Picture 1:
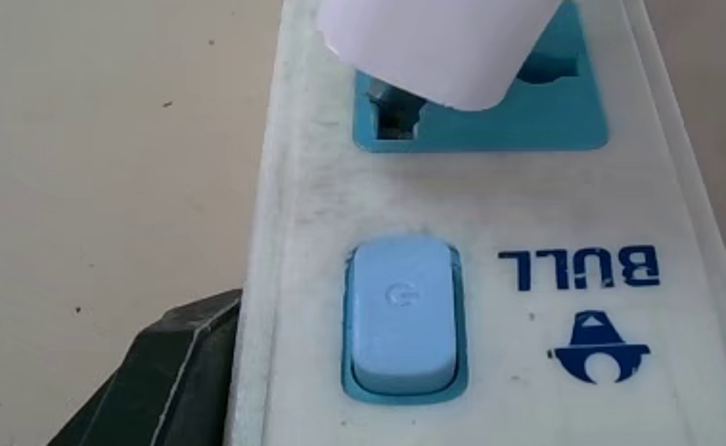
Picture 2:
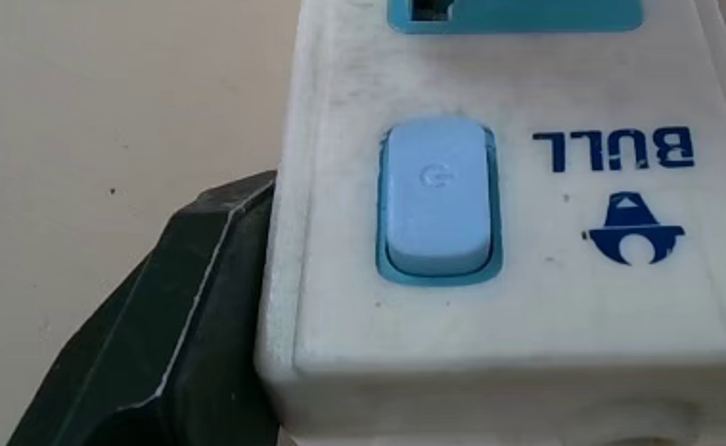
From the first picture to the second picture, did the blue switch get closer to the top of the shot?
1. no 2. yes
2
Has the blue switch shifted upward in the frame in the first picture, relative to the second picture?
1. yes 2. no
2
